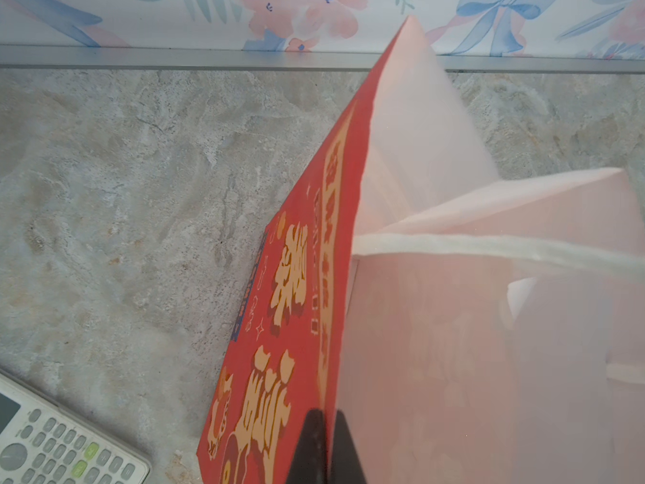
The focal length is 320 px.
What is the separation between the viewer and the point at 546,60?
508 mm

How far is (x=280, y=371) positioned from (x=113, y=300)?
26.2cm

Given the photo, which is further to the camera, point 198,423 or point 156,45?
point 156,45

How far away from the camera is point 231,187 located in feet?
1.167

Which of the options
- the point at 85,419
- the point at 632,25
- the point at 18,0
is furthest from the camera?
the point at 632,25

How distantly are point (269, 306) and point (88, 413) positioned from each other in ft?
0.797

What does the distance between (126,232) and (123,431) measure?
6.76 inches

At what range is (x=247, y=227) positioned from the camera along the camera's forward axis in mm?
351

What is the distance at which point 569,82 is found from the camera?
49.5 cm

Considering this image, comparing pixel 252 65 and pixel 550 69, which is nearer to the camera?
pixel 252 65

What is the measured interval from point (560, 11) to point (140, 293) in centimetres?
62.3

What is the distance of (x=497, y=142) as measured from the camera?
443 millimetres

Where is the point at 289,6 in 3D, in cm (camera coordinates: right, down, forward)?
(-3.7, -24.7, 36.4)

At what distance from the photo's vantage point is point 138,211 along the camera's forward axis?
0.332 m

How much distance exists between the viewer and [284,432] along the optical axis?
0.107 meters

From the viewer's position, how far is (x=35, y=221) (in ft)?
1.021

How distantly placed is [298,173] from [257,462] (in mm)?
293

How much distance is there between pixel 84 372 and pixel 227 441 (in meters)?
0.202

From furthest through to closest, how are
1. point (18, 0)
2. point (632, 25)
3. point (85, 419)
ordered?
point (632, 25), point (18, 0), point (85, 419)

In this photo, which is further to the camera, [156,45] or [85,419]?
[156,45]

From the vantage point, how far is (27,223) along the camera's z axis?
1.016 ft

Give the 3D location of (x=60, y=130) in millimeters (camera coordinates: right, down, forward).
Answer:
(-264, -105, 332)

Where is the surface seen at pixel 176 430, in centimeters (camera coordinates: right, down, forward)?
(-13.5, 16.3, 30.1)
